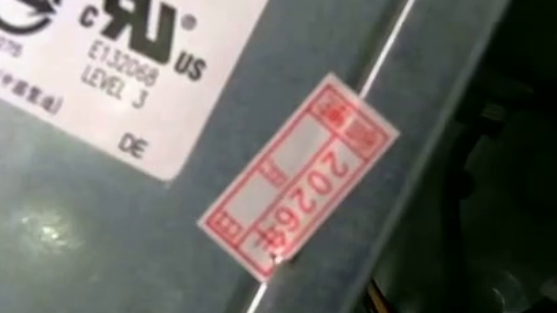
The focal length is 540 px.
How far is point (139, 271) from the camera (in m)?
0.040
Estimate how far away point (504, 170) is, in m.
0.192
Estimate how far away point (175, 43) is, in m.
0.041
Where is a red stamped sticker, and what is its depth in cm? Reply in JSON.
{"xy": [333, 140], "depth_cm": 4.0}
